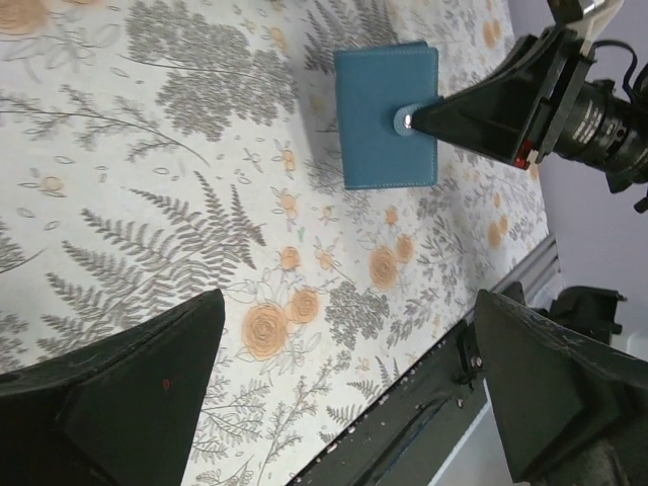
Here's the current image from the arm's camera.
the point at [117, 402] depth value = 85 millimetres
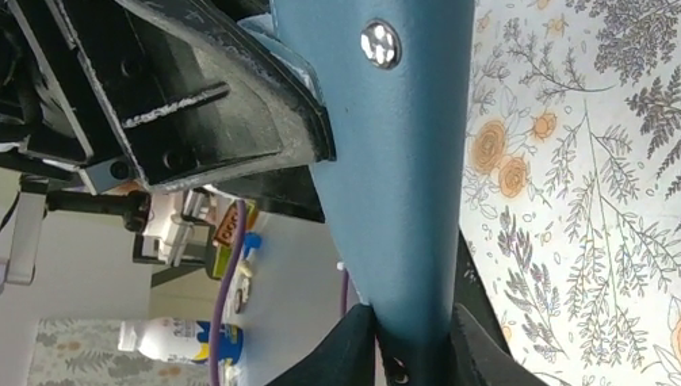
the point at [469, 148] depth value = 437 millimetres
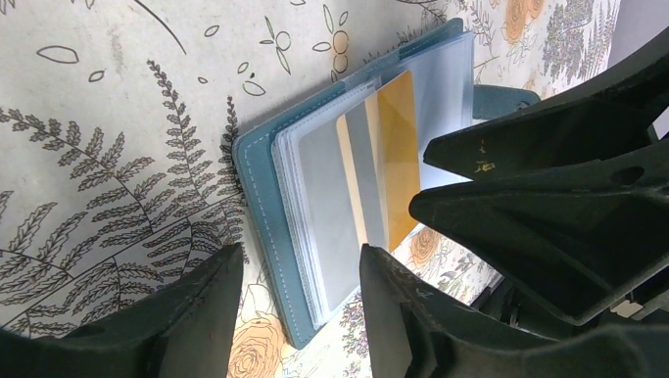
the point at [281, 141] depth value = 142 millimetres
